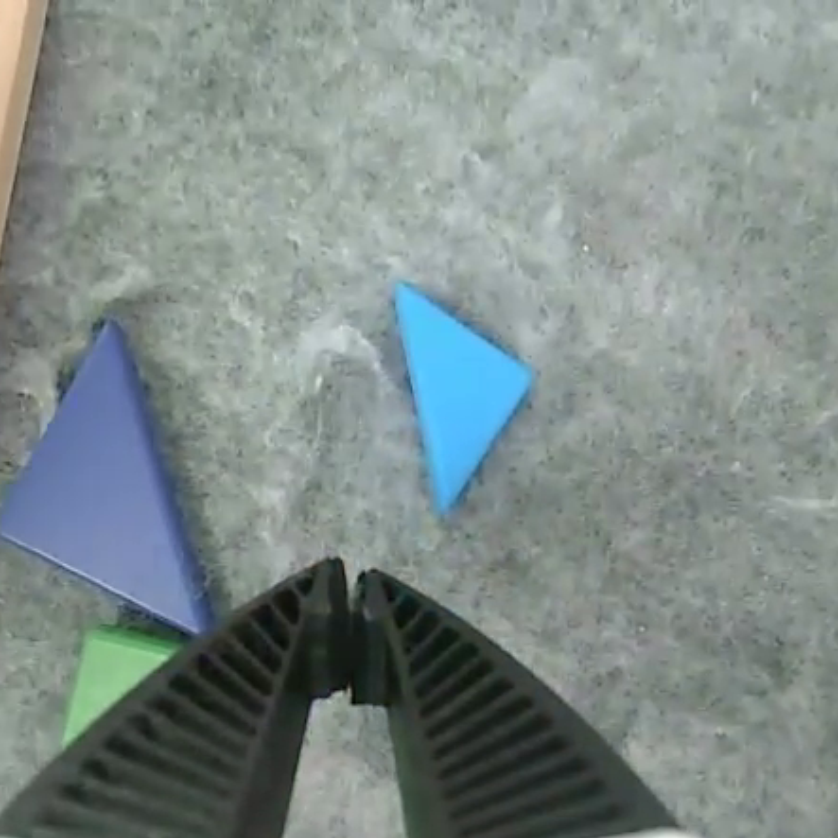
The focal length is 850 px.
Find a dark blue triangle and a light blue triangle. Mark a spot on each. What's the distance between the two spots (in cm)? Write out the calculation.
Dark blue triangle: at (101, 492), depth ≈ 16.8 cm
Light blue triangle: at (454, 386), depth ≈ 17.5 cm
Offset in the image plane ≈ 7.3 cm
Depth offset = 17.5 − 16.8 = 0.7 cm
Straight-line distance = √(offset in the image plane² + depth offset²) = √(7.3² + 0.7²) = 7.3 cm
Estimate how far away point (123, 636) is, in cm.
16.7
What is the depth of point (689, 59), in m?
0.191
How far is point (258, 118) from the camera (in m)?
0.184
